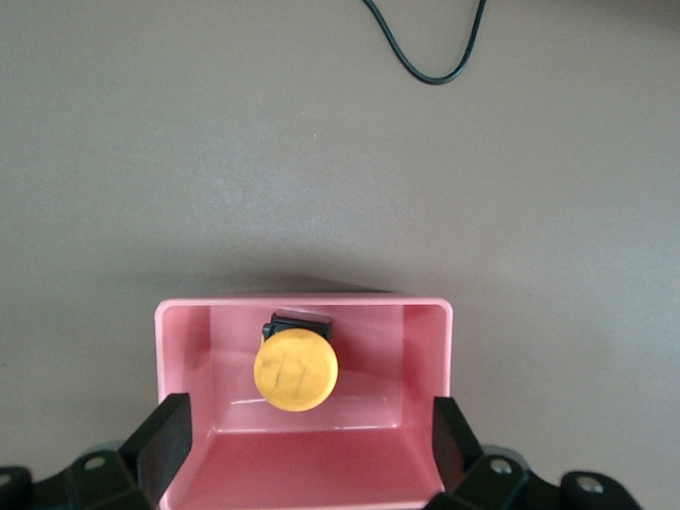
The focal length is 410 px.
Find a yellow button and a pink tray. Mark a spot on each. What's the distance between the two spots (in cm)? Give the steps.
Yellow button: pixel (295, 361), depth ≈ 18.8 cm
Pink tray: pixel (355, 452), depth ≈ 25.2 cm
Gap across the image ≈ 7.8 cm
Depth gap = 25.2 - 18.8 = 6.4 cm
Distance = sqrt(gap across the image^2 + depth gap^2) = sqrt(7.8^2 + 6.4^2) = 10.1 cm
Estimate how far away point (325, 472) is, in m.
0.235
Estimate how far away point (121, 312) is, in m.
0.258
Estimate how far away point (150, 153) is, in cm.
25.4
